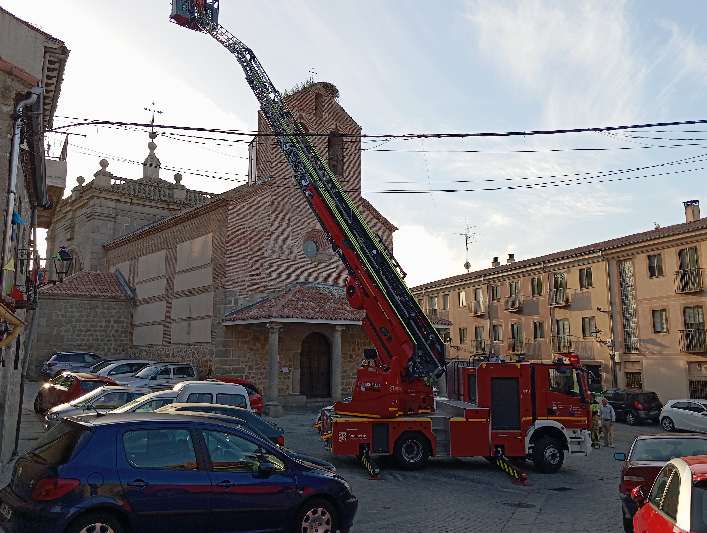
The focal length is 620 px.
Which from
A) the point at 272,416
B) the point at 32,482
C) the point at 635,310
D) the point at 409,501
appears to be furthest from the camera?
the point at 635,310

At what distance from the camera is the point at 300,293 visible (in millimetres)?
24882

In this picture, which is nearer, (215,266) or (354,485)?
(354,485)

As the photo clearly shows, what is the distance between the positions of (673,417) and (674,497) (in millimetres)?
22391

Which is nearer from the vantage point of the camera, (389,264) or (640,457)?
(640,457)

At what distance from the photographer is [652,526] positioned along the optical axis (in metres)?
5.04

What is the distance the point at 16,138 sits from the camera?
9253 mm

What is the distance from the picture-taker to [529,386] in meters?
13.8

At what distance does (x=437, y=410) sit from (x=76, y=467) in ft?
33.3

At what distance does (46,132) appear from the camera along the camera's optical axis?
10910 mm

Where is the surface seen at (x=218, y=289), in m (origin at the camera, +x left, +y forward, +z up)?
(5.33, 24.66, -0.91)

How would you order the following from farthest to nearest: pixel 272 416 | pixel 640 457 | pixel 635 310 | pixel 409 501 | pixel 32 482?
pixel 635 310 > pixel 272 416 > pixel 409 501 > pixel 640 457 > pixel 32 482

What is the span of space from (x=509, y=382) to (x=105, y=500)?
9713 millimetres

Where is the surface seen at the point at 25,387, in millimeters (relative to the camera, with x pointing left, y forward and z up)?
(14407, 27474, -5287)

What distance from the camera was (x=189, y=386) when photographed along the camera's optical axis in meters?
13.0

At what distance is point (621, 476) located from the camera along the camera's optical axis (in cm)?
895

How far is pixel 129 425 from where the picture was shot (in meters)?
6.52

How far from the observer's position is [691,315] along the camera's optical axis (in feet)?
94.9

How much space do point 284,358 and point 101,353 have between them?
11263 mm

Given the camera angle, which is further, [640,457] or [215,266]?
[215,266]

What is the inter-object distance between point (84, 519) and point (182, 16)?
53.4 ft

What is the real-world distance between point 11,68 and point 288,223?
57.8 ft

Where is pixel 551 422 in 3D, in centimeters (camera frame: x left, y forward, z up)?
(-435, 1378, -342)
